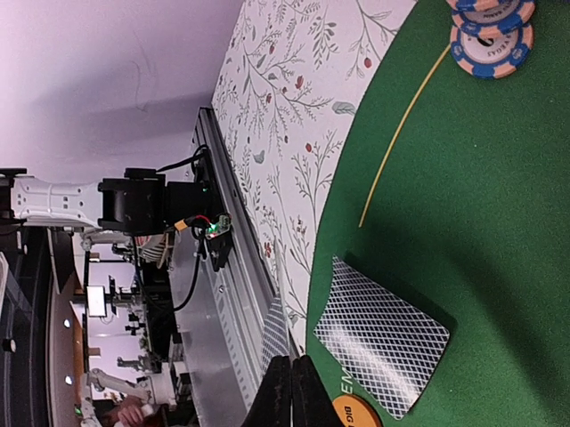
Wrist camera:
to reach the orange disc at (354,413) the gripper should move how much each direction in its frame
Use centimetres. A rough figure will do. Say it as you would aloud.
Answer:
four centimetres to the right; nine centimetres down; three centimetres forward
